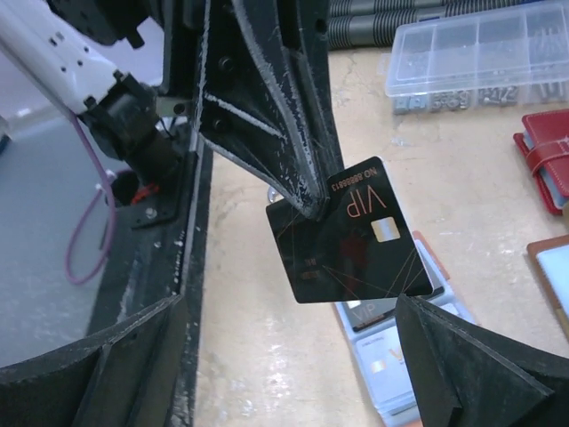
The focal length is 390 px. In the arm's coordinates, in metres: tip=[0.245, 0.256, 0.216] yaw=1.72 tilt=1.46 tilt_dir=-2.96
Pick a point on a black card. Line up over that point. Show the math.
Black card: pixel (351, 260)
Going straight down, the gripper lands at: (376, 391)
Offset right in the image: about 0.021 m (as if seen from straight overhead; perspective puts the point's pixel left of the landing spot)
Offset up in the image: about 0.013 m
Image right, in the arm's axes = (cos(yaw), sin(yaw)) = (cos(1.72), sin(1.72)) = (-0.149, 0.989)
Image up, in the arm's axes = (-sin(yaw), cos(yaw)) = (-0.989, -0.149)
Move = offset right * image right + offset up * image up = 0.021 * (-0.149, 0.989) + 0.013 * (-0.989, -0.149) = (-0.016, 0.019) m
Target = tip + move = (0.245, 0.256) + (-0.016, 0.019) = (0.229, 0.275) m
Distance to move = sqrt((-0.016)^2 + 0.019^2) = 0.025 m
Lined up before the move (within 0.02 m)? 0.025 >= 0.02, so no
